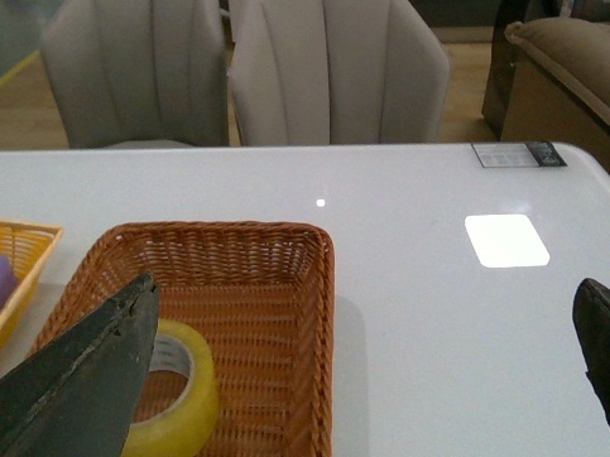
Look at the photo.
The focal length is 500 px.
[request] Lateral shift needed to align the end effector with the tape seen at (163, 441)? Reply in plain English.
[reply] 0.122 m left, roughly.
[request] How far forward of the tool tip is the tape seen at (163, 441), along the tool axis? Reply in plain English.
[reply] 0.136 m from the fingertips.
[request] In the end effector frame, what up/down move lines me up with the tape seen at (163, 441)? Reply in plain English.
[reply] Around 0.267 m down, I think.
